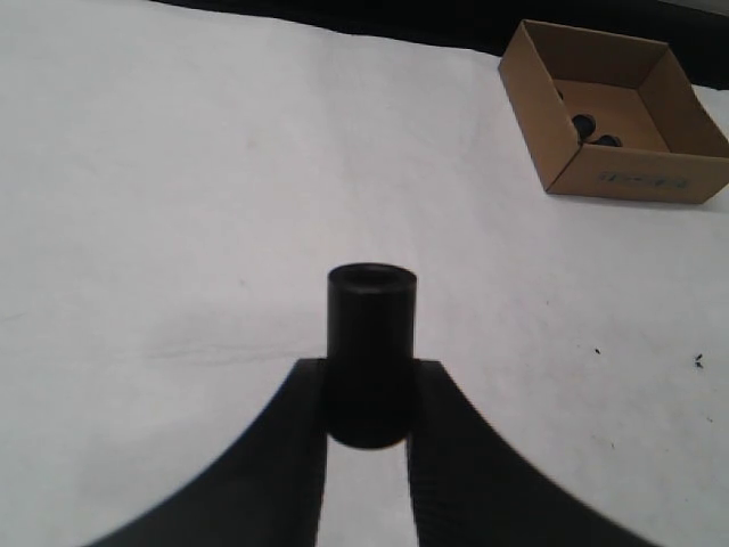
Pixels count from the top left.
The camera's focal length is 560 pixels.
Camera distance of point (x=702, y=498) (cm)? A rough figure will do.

About 31 cm

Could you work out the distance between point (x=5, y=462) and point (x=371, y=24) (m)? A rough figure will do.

About 0.42 m

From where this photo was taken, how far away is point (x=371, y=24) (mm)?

About 502 mm

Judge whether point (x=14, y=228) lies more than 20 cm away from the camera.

Yes

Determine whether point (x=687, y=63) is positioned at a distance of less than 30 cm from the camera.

No

